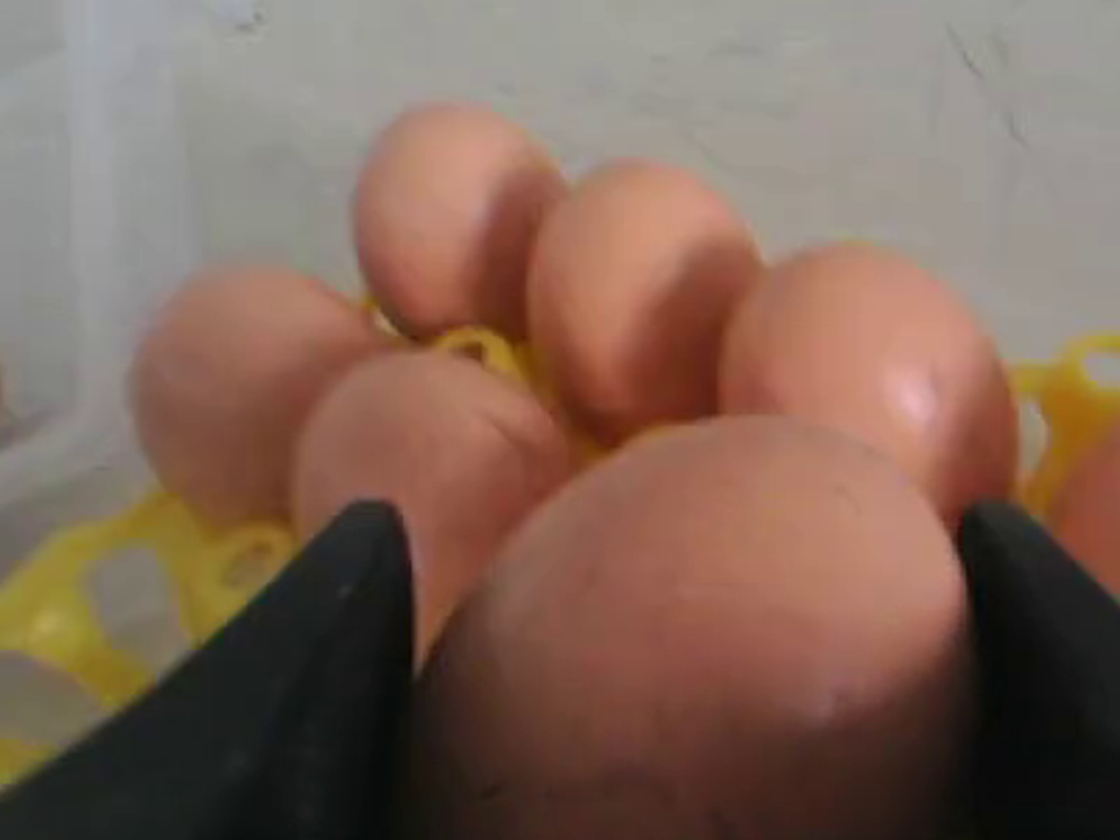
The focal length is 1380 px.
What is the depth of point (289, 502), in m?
0.227
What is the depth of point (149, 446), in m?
0.232
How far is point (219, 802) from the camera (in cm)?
7.3
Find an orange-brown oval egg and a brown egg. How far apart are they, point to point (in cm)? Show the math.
Orange-brown oval egg: at (250, 345), depth ≈ 23.1 cm
Brown egg: at (690, 740), depth ≈ 8.6 cm
Gap in the image plane ≈ 7.4 cm
Depth gap = 23.1 - 8.6 = 14.5 cm
Distance = √(gap in the image plane² + depth gap²) = √(7.4² + 14.5²) = 16.3 cm
